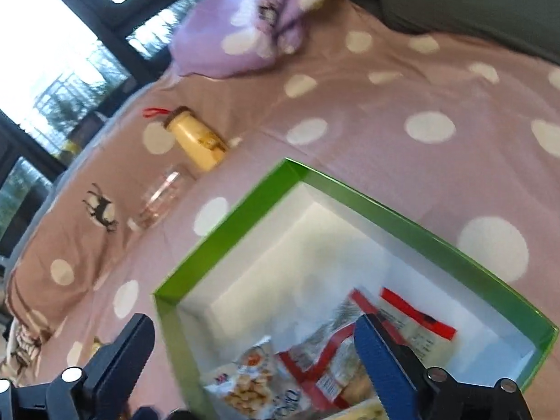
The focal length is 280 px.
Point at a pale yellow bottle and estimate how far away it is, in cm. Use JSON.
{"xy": [198, 142], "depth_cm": 50.7}
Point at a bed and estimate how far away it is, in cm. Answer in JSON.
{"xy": [417, 78], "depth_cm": 35.4}
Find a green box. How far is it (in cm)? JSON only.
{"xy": [230, 224], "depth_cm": 28.4}
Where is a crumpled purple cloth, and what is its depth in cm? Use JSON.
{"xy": [239, 36], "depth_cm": 42.0}
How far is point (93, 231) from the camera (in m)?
0.57
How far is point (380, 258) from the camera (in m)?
0.23
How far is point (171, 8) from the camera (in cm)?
88.6
